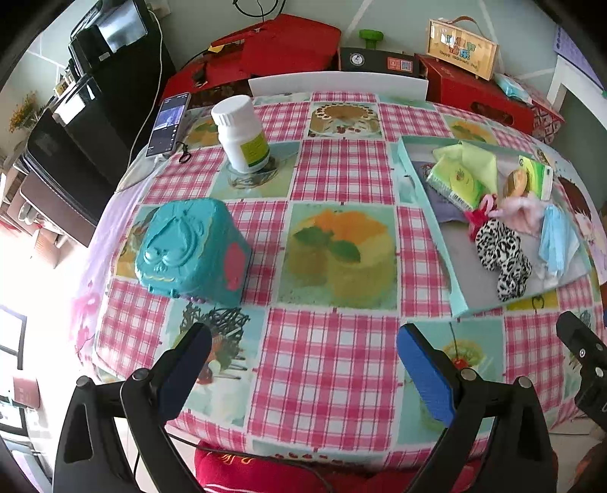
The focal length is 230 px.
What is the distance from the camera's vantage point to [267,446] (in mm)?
152

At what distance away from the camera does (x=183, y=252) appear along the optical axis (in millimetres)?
150

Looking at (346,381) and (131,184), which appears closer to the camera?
(346,381)

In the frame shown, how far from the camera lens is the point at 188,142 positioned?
14.27 inches

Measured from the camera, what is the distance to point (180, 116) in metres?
0.357

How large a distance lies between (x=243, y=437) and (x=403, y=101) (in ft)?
1.800

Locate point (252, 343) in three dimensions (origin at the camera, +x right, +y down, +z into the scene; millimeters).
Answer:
(-46, 76, 201)

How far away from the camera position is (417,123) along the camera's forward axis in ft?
1.005

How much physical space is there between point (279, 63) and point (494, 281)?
0.550 m

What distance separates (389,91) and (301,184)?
34.3 cm

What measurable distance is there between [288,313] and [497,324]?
0.213m

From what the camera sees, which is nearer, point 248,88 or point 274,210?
point 274,210

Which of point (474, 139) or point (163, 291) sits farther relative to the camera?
point (474, 139)

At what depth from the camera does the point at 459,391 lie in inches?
2.22

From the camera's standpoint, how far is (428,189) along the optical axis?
8.70 inches

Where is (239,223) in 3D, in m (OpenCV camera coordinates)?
(-0.073, -0.043, 0.260)

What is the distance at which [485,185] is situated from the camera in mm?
203
